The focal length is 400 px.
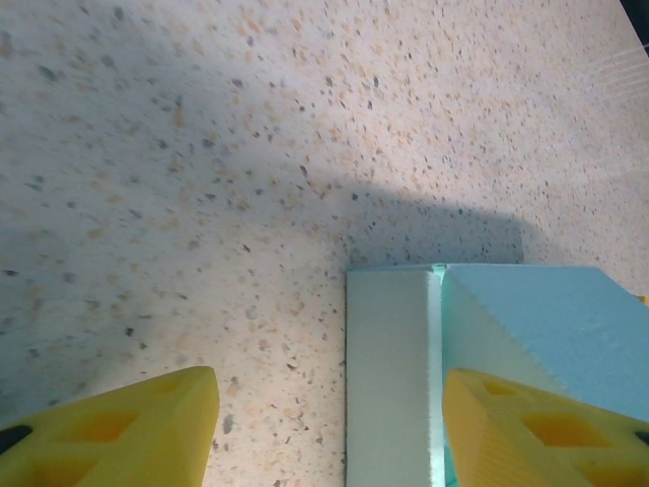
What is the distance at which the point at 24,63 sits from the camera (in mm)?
92

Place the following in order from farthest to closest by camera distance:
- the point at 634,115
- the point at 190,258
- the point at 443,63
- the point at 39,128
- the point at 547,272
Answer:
the point at 634,115 → the point at 443,63 → the point at 547,272 → the point at 190,258 → the point at 39,128

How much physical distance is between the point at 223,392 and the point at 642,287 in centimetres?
46.6

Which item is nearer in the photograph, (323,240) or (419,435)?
(419,435)

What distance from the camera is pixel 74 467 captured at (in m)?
0.06

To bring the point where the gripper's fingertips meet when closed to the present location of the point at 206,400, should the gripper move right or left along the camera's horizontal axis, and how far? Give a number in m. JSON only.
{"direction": "left", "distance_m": 0.027}

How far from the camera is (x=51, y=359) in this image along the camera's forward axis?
9.3cm

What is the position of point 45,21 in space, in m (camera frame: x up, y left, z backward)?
(0.054, 0.068, -0.095)

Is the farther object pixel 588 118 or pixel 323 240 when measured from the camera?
pixel 588 118

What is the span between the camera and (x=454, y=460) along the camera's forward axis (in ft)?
0.28

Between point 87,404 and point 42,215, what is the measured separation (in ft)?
0.16

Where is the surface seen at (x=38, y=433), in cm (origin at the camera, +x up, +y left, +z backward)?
(-3.0, 4.5, -6.2)

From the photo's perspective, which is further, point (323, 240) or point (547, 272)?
point (547, 272)

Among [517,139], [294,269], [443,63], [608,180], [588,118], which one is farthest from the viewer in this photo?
[608,180]

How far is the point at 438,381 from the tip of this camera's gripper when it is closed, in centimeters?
4.4

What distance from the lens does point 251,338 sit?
0.13 m

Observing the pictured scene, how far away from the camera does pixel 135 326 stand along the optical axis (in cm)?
10.5

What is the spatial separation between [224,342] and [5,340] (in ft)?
0.17

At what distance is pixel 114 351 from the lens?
10.1cm

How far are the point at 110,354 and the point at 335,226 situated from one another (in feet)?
0.28

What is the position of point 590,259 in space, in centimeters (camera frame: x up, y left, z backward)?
(-1.3, -21.7, -31.8)

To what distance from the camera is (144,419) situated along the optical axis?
66 millimetres

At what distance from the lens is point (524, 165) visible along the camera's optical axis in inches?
9.92

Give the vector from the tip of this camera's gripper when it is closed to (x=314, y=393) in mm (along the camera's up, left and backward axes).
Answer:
(-19, 5, -47)

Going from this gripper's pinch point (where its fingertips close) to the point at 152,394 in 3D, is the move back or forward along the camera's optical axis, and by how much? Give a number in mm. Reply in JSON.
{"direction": "back", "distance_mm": 18}

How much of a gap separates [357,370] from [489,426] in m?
0.08
